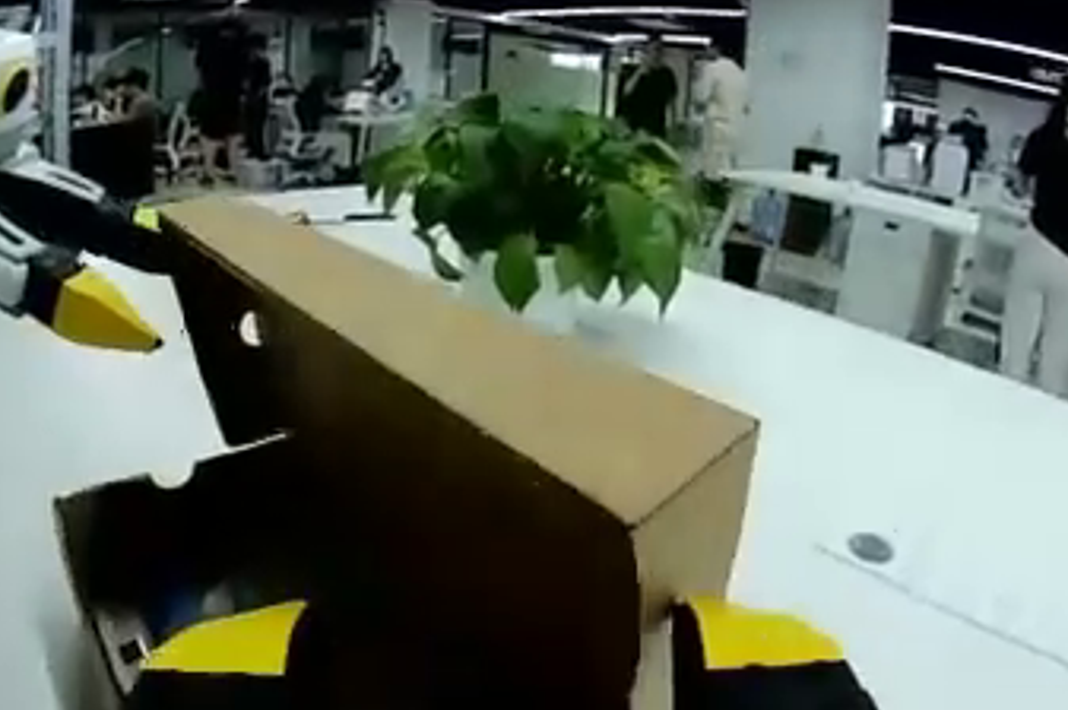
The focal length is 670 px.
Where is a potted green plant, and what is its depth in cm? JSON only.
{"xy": [562, 194], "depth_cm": 66.0}
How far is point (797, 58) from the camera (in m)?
5.01
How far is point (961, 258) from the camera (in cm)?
265.5
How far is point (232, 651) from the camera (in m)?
0.09
